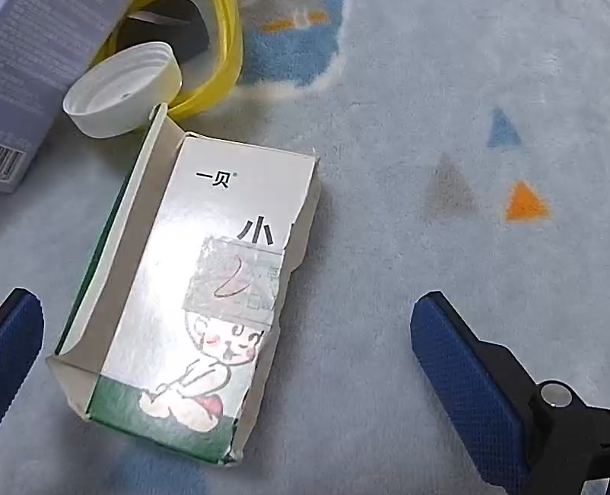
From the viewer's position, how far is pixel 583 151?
0.486ft

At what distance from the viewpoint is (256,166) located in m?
0.118

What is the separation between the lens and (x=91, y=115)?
0.126 m

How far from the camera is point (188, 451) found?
94 millimetres

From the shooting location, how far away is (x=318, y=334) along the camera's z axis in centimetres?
12.9

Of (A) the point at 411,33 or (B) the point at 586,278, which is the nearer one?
(B) the point at 586,278

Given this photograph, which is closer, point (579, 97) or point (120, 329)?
point (120, 329)

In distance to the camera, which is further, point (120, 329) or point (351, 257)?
point (351, 257)

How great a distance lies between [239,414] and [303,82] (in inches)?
4.55

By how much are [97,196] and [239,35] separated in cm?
7.1

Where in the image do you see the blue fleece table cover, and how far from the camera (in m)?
[493,35], 0.169 m

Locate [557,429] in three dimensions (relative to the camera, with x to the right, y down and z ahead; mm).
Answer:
(45, 34, 70)

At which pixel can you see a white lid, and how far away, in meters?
[120, 89], 0.130 meters

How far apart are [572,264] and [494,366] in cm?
6.7

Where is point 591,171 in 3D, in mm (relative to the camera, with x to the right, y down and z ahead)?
(105, -22, 145)

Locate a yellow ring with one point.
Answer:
[219,12]

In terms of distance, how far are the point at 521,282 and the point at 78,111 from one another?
0.480 feet

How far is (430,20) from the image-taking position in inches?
6.77

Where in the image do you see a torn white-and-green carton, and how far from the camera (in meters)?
(204,287), 0.107 meters

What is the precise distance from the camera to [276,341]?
0.117 meters

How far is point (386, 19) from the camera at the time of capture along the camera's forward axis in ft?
0.567
